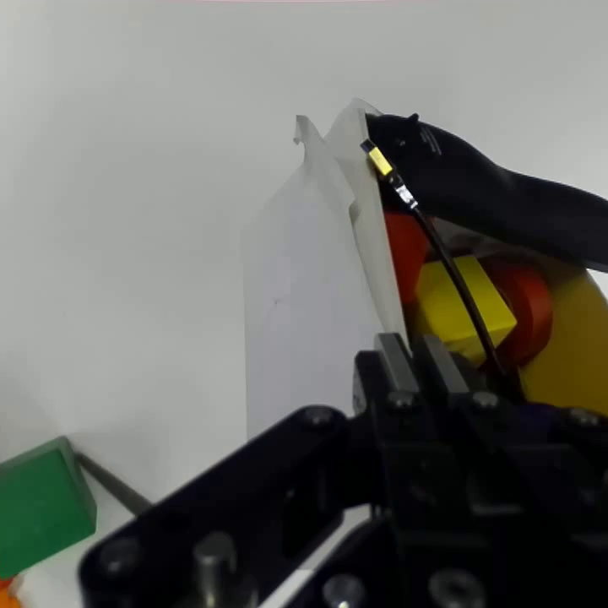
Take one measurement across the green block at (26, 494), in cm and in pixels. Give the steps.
Physical size ≈ 5.4 cm
Opposite edges: (10, 460), (54, 553)
Size in pixels = sqrt((54 - 10)^2 + (553 - 460)^2) = 103 px
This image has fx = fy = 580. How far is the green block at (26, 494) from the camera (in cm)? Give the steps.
Distance = focal length * physical size / size in pixels = 580 * 5.4 / 103 = 30.4 cm
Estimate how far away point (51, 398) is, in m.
0.351
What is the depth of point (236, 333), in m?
0.386
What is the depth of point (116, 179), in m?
0.368
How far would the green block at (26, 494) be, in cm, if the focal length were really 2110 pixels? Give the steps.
Distance = focal length * physical size / size in pixels = 2110 * 5.4 / 103 = 110.6 cm
